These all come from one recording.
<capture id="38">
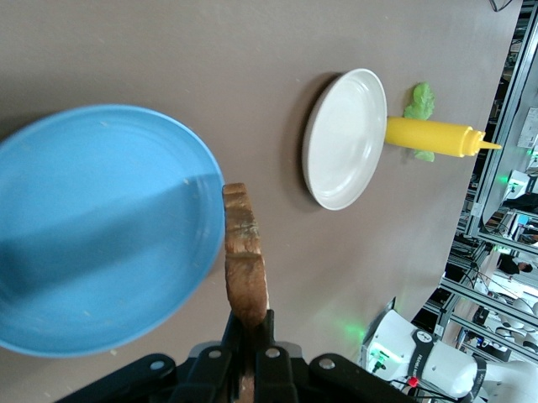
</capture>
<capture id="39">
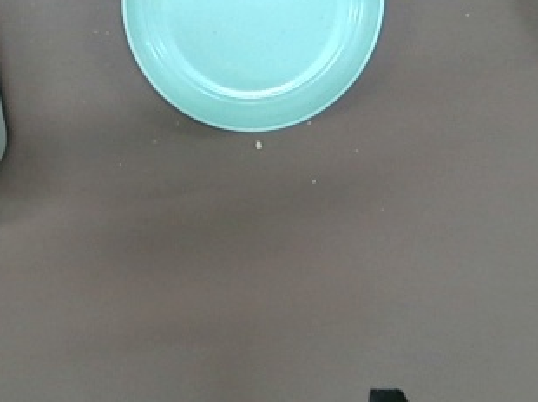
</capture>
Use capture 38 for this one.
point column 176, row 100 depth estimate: 10.9 inches
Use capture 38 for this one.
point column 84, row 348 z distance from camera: 10.3 inches
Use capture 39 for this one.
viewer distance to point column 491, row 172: 23.4 inches
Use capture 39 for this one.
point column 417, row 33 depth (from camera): 21.5 inches
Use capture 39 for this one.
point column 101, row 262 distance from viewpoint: 23.1 inches
